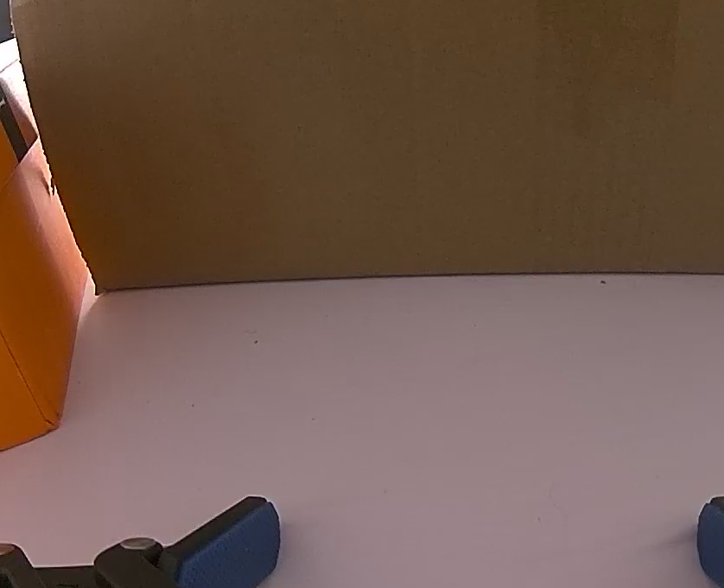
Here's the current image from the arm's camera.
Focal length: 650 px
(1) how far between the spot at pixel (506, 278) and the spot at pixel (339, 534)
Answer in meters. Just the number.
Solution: 0.126
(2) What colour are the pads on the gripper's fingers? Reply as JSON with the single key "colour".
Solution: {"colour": "blue"}
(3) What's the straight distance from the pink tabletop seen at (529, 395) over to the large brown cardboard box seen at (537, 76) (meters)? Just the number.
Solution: 0.102
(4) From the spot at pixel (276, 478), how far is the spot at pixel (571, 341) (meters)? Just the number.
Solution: 0.106
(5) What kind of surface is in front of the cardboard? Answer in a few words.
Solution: A plain, pale, flat surface
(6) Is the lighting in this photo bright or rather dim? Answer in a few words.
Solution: Rather dim
